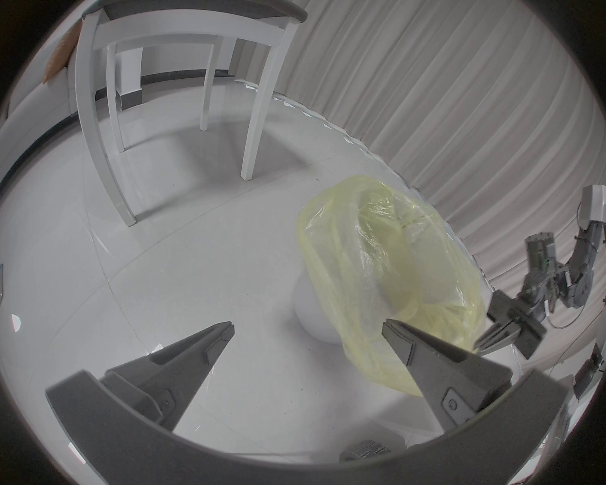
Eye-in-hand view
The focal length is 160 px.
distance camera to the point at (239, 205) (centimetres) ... 40.4
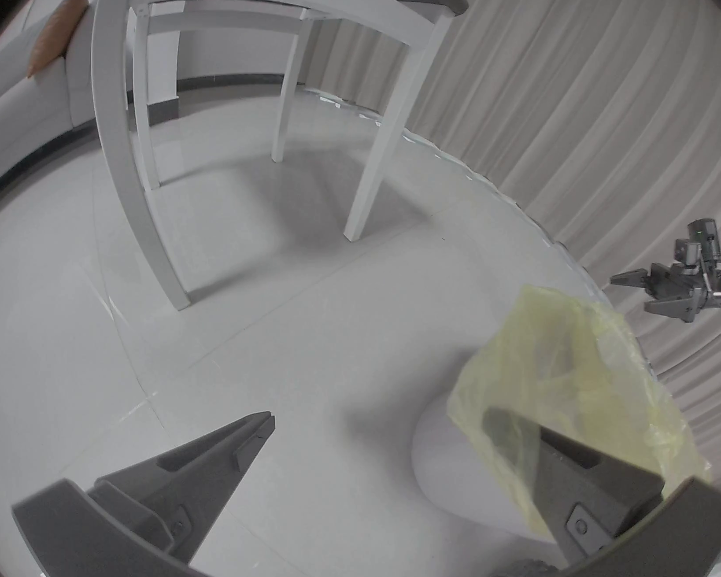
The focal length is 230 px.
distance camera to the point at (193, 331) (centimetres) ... 27.3
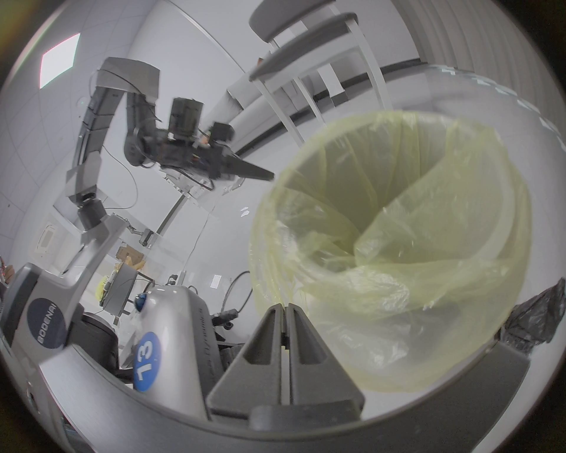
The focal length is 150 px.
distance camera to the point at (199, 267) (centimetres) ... 75.5
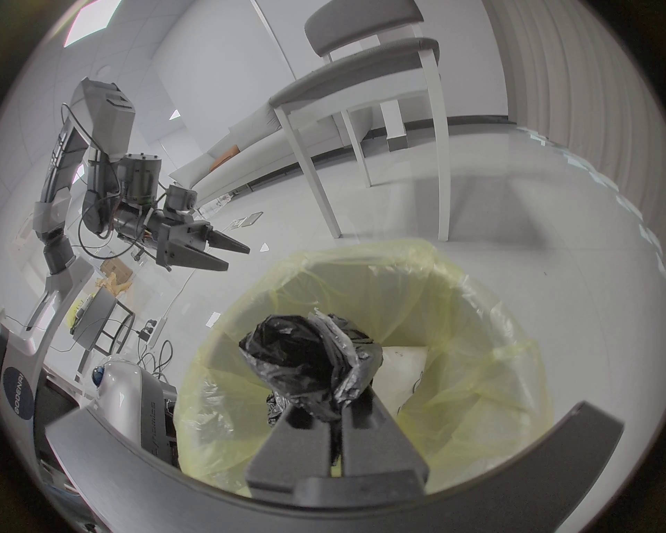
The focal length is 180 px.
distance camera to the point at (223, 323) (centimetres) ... 15.0
